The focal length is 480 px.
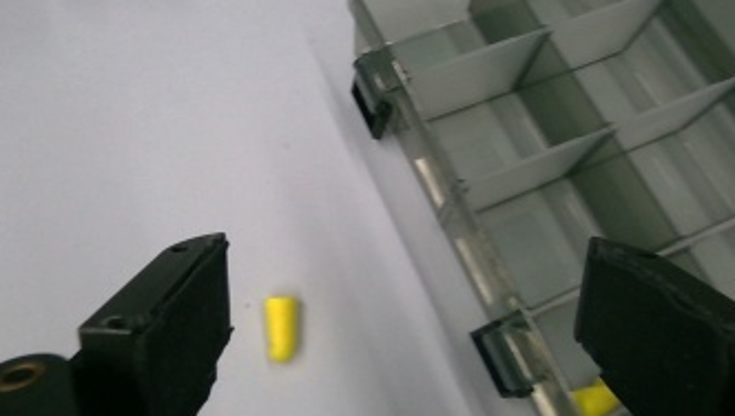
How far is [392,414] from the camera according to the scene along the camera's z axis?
0.588 ft

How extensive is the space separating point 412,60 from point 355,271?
0.349ft

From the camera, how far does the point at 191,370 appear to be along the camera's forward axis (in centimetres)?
7.8

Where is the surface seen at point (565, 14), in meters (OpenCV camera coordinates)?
(0.101, -0.099, 0.251)

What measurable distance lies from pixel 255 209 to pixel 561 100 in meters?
0.136

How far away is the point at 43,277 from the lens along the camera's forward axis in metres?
0.193

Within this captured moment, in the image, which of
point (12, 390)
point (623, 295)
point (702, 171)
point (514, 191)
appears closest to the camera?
point (12, 390)

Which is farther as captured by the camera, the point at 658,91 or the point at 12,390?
the point at 658,91

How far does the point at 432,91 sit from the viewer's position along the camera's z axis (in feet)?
0.657

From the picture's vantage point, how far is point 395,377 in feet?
0.604

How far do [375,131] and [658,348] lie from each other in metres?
0.152

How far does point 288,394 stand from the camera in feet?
0.592

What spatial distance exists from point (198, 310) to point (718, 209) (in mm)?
229

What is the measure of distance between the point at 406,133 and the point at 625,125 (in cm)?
8.3

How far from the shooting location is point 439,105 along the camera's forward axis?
8.41 inches

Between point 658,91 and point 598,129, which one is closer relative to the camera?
point 598,129

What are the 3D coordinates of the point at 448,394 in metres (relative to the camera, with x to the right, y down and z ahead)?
(0.031, 0.072, 0.183)

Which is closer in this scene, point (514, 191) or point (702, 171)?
point (514, 191)

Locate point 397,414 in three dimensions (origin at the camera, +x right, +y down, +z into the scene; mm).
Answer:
(11, 78, 179)

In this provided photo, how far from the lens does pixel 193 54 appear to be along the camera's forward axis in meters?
0.236

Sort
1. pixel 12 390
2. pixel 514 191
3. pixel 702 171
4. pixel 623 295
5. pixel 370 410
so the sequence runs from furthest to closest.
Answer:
pixel 702 171 > pixel 514 191 > pixel 370 410 > pixel 623 295 > pixel 12 390

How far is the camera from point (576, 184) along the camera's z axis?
0.693 feet

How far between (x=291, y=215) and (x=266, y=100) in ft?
0.195
